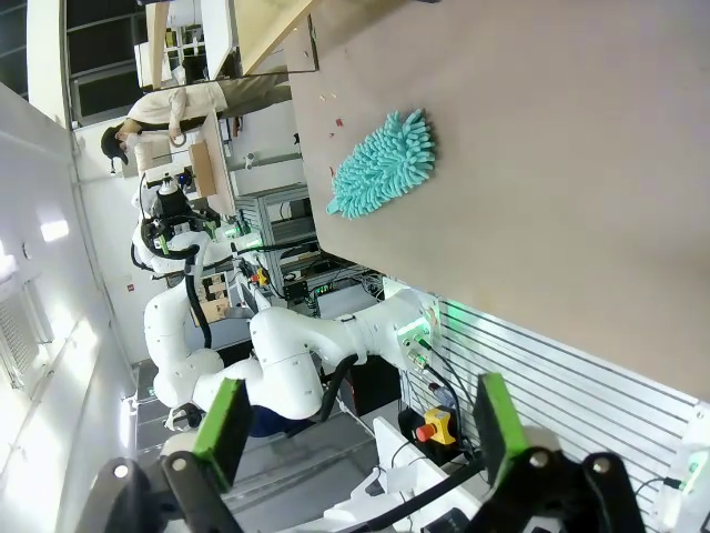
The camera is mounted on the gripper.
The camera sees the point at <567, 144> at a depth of 345 mm.
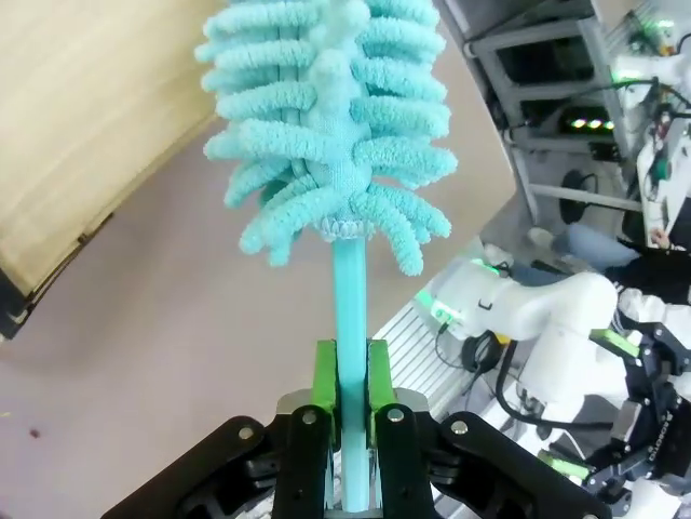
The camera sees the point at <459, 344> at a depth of 989 mm.
